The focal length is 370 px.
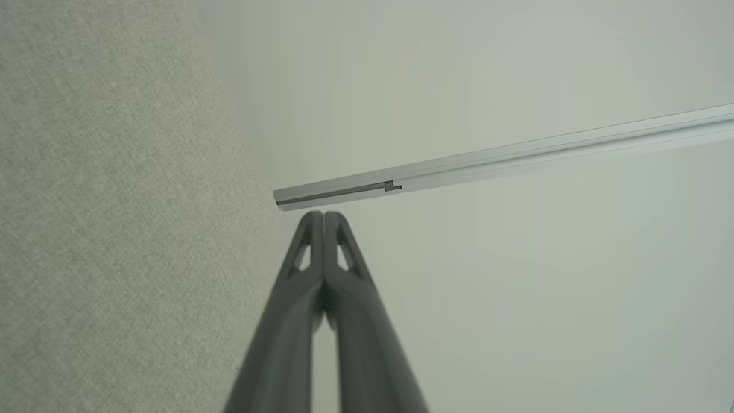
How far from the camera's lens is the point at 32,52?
148 mm

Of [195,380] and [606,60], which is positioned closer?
[195,380]

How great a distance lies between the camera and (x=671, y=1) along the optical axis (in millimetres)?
577

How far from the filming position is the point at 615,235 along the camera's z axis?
800mm

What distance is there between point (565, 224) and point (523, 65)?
350mm

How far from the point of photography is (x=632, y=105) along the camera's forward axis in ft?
2.173

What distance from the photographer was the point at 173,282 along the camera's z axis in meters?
0.216

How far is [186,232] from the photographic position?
0.237m

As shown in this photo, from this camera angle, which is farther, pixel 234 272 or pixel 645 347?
pixel 645 347

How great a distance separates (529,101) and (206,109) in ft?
1.857

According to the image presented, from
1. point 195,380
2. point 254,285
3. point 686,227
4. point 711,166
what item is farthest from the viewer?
point 686,227

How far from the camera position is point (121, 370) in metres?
0.169

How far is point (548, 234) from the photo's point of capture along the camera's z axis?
31.73 inches

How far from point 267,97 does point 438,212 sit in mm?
416

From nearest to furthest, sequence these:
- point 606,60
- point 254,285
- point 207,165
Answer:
1. point 207,165
2. point 254,285
3. point 606,60

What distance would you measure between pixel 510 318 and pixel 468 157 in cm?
44.9

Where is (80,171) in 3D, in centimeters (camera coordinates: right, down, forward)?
(-14.0, -1.7, 16.4)

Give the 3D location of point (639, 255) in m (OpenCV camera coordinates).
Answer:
(0.584, 0.104, 0.823)

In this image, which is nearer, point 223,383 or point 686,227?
point 223,383

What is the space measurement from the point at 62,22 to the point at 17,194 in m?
0.095

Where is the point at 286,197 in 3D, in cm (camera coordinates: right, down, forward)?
(-17.0, -1.9, 76.8)

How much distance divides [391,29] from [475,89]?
0.591ft

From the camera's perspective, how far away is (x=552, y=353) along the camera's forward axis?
0.982 meters
